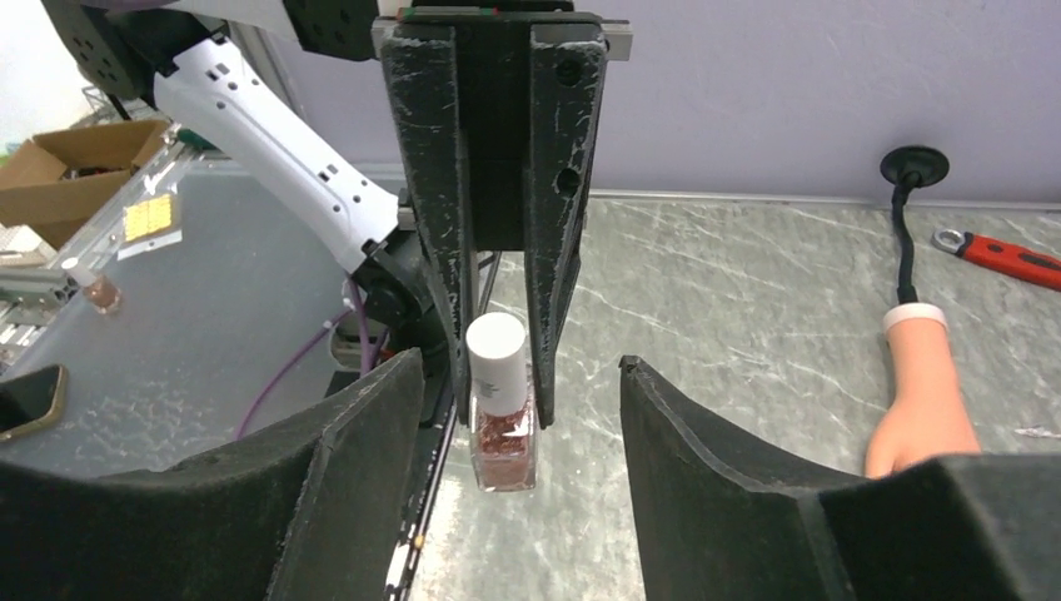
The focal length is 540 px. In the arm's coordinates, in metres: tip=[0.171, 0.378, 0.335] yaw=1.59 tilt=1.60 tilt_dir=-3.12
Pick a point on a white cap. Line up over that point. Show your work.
White cap: pixel (496, 337)
Where the gripper would land: (519, 366)
Error right in the image ~ -0.006 m
Error up in the image ~ 0.003 m
Image right, in the arm's axes = (cos(yaw), sin(yaw)) = (cos(1.59), sin(1.59)) = (-0.019, 1.000)
Image up, in the arm's axes = (-sin(yaw), cos(yaw)) = (-1.000, -0.019)
Move = error right * image right + error up * image up = -0.006 * (-0.019, 1.000) + 0.003 * (-1.000, -0.019) = (-0.003, -0.006) m
Goal = tip + move = (0.171, 0.378) + (-0.003, -0.006) = (0.168, 0.372) m
Distance to move = sqrt((-0.003)**2 + (-0.006)**2) = 0.007 m
Already lined up (within 0.02 m)? 0.007 < 0.02, so yes
